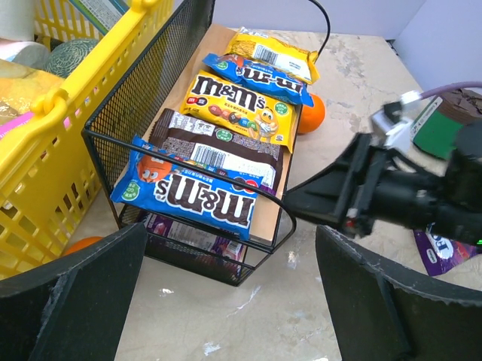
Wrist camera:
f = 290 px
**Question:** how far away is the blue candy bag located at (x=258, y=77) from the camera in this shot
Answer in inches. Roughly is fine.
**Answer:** 13

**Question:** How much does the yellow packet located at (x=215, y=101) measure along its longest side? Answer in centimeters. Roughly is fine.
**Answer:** 12

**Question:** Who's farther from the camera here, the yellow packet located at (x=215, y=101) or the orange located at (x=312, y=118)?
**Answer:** orange

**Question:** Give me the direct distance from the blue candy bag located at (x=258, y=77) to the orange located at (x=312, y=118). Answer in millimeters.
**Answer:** 210

